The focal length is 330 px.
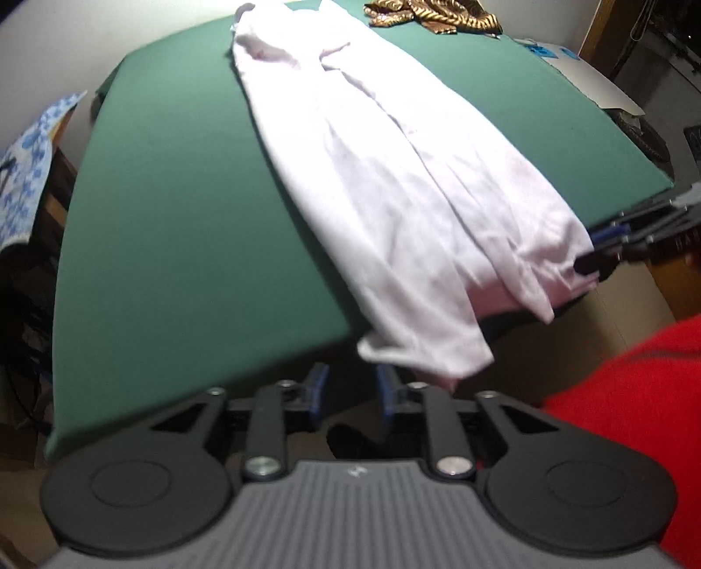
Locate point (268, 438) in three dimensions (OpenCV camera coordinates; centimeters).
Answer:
(-2.2, 3.4, 7.0)

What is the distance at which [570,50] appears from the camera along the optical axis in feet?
3.08

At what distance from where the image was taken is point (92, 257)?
22.5cm

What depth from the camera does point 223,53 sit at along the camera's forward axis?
15.69 inches

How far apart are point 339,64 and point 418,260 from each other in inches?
11.93

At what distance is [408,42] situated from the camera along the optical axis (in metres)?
0.42

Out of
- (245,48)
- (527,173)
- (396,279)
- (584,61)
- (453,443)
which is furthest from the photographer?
(584,61)

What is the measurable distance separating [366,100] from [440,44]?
27.0cm

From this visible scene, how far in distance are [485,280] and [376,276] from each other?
0.08 meters

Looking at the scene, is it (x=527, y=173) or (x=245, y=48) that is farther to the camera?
(x=245, y=48)

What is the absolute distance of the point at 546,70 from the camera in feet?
1.44

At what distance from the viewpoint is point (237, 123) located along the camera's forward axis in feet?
0.99

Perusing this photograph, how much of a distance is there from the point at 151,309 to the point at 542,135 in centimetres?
44.7

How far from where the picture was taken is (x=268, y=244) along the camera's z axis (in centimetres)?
23.5

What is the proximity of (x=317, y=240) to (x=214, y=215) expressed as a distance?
0.09 metres

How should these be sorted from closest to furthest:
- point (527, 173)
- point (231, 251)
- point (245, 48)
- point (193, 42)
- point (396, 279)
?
point (396, 279), point (231, 251), point (527, 173), point (245, 48), point (193, 42)

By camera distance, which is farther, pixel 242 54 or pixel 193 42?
pixel 193 42

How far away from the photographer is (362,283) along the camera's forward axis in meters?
0.20

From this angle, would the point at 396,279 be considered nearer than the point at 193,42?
Yes

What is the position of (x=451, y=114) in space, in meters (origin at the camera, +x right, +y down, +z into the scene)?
(0.097, -0.195, 0.310)

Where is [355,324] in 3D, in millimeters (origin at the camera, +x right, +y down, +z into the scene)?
(-4, 21, 211)

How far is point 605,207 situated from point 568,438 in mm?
337

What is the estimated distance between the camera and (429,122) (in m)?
0.30
